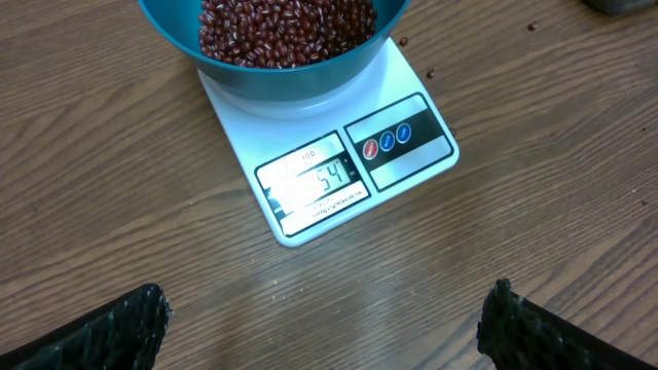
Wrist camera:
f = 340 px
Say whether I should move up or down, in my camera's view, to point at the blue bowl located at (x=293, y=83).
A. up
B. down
A. up
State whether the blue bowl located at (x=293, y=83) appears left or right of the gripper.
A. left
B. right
A. left
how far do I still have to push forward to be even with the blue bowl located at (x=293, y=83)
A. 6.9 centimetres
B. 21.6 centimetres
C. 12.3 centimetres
C. 12.3 centimetres
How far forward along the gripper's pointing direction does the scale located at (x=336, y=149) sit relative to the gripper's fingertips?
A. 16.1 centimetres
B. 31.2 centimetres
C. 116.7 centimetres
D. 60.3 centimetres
A. 16.1 centimetres
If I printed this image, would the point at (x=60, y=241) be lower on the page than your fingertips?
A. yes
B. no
B. no
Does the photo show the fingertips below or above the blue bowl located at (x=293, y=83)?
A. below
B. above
A. below
